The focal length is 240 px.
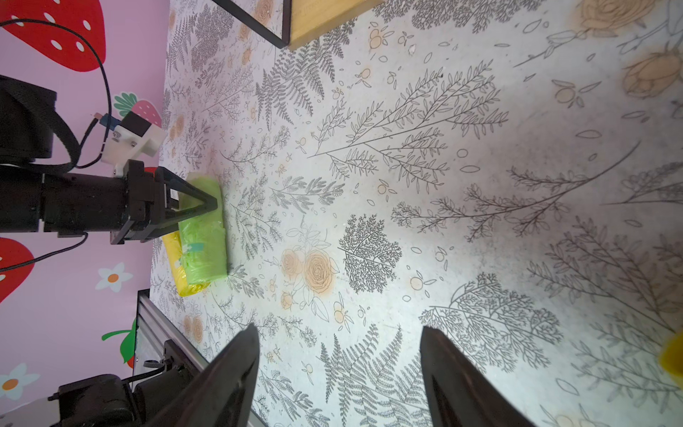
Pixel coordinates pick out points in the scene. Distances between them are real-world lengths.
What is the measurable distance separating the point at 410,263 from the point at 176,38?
0.624 metres

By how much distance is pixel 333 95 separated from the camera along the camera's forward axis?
23.3 cm

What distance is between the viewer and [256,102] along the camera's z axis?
312mm

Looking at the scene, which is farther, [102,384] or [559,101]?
[102,384]

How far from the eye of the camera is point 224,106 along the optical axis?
14.27 inches

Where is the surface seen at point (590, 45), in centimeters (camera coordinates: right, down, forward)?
(13.4, -8.0, 12.6)

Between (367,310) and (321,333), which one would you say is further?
(321,333)

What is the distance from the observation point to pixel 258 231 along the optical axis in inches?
11.82

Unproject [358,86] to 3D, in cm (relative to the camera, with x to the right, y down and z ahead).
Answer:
(1.9, -10.3, 21.5)

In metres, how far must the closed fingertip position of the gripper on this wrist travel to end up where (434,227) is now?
0.110

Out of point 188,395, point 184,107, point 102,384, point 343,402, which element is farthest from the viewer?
point 184,107

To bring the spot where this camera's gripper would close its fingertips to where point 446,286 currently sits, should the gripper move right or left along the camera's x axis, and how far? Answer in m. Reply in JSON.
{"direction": "right", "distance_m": 0.075}

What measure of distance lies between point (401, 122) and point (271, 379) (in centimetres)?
28.9

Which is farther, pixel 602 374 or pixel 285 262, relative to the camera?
pixel 285 262

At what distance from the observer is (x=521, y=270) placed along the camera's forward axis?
0.140m

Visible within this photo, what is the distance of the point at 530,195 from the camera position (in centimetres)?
13.9

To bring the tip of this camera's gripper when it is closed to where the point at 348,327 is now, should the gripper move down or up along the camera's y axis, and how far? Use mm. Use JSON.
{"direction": "down", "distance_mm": 48}

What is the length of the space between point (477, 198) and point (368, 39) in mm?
157

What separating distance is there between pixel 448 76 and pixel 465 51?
1.7 centimetres

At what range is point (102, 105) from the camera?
1.671ft

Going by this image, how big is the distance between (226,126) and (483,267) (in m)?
0.363

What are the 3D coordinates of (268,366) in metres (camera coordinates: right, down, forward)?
(-0.080, 0.171, 0.279)

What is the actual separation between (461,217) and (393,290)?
0.072 meters

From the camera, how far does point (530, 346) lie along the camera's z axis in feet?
0.447

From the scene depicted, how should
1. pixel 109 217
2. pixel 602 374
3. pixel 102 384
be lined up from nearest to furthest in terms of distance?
pixel 602 374 → pixel 109 217 → pixel 102 384

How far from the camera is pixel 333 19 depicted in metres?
0.225

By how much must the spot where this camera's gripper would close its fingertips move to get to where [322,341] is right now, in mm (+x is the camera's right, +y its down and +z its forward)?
(-14, 68, 134)
